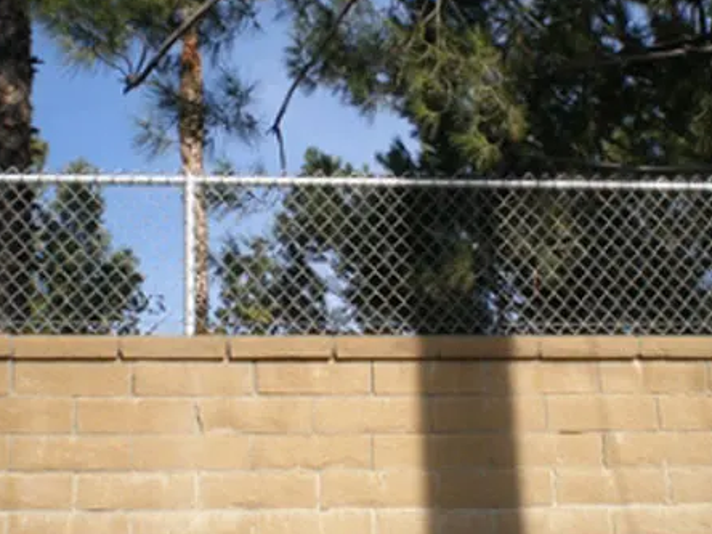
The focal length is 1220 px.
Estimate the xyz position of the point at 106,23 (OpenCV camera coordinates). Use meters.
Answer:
(-1.19, -1.16, 5.80)

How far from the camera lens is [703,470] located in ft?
17.2

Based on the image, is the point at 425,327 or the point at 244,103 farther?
the point at 244,103

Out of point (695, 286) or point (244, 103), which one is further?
point (244, 103)

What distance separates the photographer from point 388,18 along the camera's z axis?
24.5 feet

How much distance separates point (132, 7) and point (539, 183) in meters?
2.15

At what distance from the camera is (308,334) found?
5272 millimetres

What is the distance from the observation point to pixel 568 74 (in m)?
8.14

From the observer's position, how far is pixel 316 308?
5.36 metres

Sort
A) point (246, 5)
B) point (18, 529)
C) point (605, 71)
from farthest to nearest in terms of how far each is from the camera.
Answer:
point (605, 71) > point (246, 5) > point (18, 529)

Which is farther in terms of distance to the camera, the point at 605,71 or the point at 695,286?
the point at 605,71

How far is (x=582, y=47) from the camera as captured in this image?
8.07m

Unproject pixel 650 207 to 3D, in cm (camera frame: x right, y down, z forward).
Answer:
(138, -28, 569)

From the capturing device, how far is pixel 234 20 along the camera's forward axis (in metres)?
6.90

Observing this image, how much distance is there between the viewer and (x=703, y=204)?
5.74 m

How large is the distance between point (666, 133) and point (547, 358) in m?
4.11

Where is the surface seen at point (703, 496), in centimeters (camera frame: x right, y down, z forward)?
(149, 98, 523)

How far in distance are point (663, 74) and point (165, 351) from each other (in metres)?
4.93

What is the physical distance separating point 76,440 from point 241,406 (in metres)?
0.68

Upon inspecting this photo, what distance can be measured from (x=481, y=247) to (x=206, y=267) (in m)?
1.27

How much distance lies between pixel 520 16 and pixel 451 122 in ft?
3.65

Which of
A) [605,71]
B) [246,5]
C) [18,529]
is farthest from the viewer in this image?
[605,71]

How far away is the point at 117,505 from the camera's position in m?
4.93
